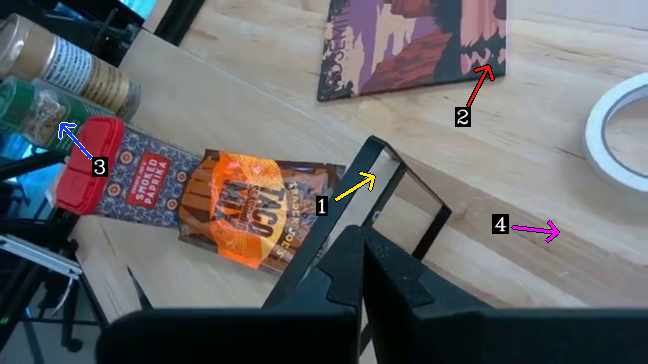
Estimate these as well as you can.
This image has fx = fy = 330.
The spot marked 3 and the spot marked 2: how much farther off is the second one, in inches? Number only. 2.5
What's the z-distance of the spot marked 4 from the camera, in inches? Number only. 10.7
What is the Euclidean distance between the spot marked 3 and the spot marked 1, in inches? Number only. 10.4
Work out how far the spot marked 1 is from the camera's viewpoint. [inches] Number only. 7.6
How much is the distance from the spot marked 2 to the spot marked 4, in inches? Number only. 6.8
